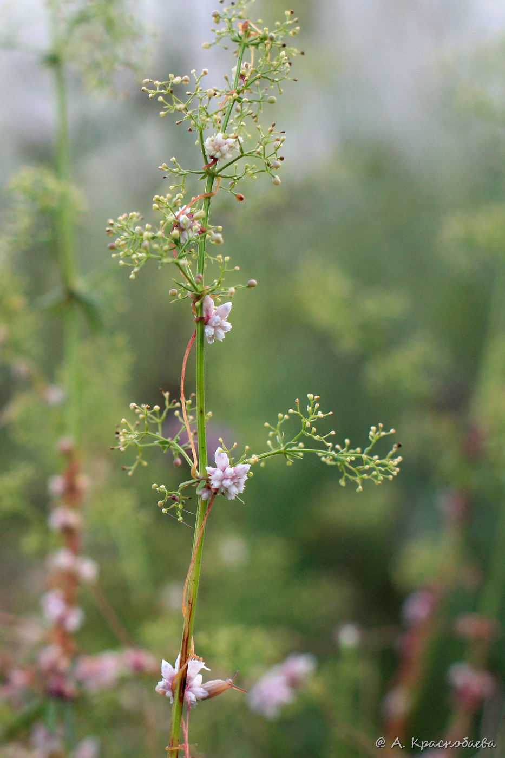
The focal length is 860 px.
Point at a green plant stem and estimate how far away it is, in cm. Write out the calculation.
Position in the image: (200, 471)
Endpoints: (174, 752), (242, 47)
Span in the image = sqrt((242 - 174)^2 + (752 - 47)^2) = 708 px
Physical span: about 12.4 cm
Depth = focal length * physical span / span in the image = 860 * 12.4 / 708 = 15.1 cm
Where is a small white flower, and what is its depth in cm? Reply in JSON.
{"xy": [227, 476], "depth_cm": 15.0}
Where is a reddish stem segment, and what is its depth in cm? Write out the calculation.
Position in the image: (183, 405)
Endpoints: (192, 333), (192, 475)
Span in the image = 475 - 333 = 142 px
Physical span: about 2.5 cm
Depth = focal length * physical span / span in the image = 860 * 2.5 / 142 = 15.1 cm
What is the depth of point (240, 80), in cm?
15.6
